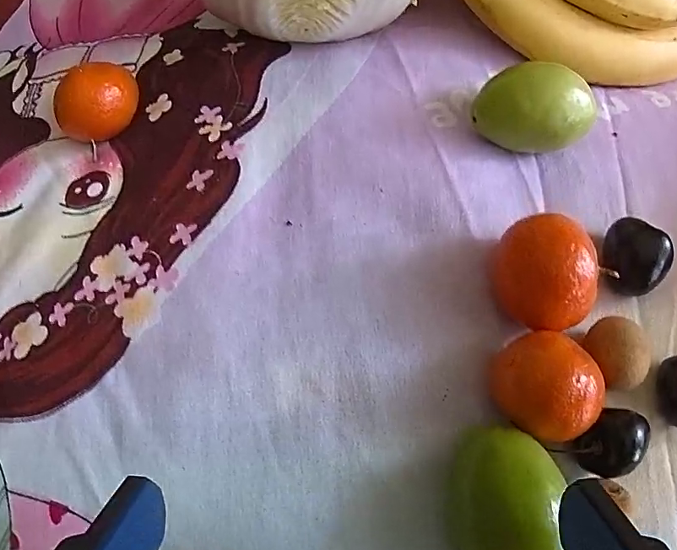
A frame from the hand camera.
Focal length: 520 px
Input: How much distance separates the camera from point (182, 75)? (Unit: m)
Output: 0.220 m.
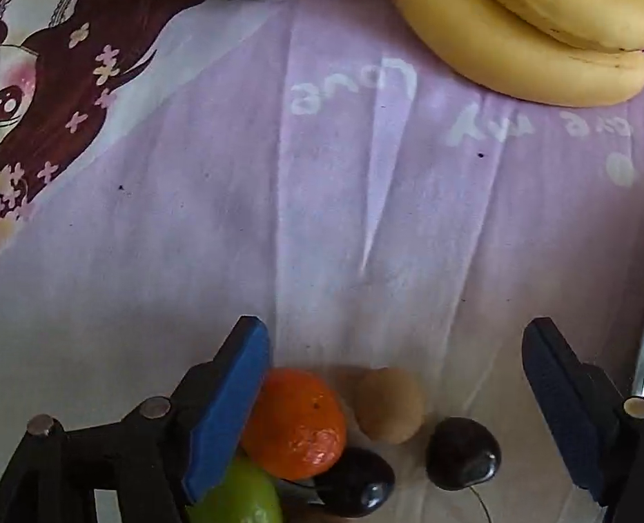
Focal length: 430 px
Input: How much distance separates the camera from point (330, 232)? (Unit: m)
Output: 0.155 m.
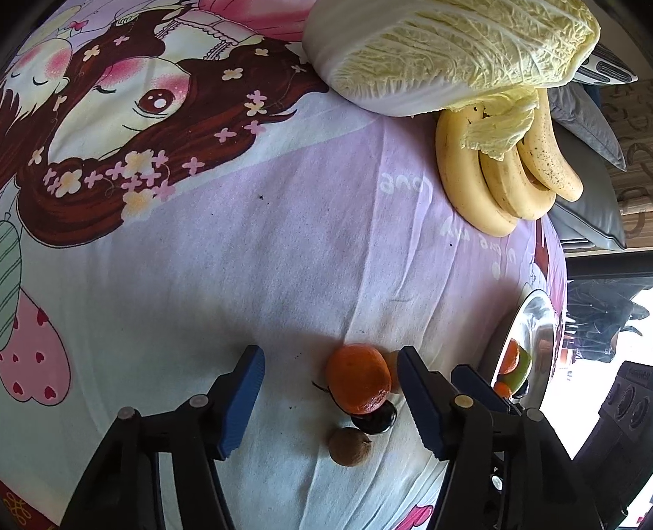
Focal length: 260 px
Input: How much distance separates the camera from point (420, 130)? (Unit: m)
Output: 0.185 m.
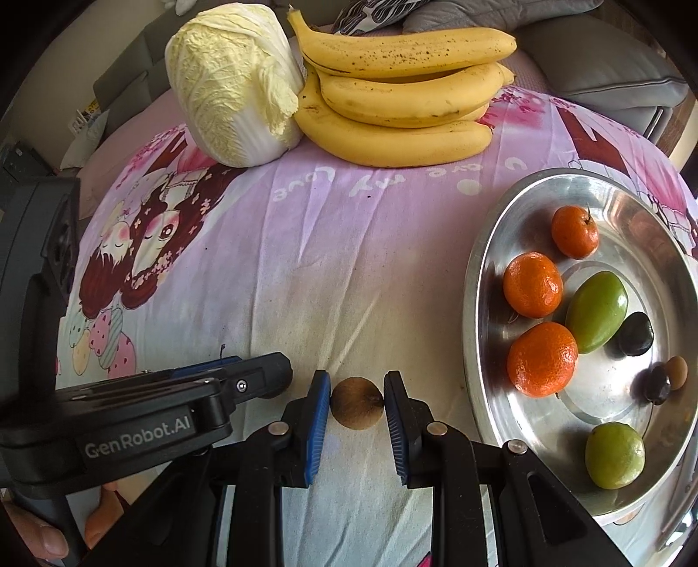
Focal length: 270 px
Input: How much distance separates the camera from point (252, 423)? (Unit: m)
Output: 0.153 m.
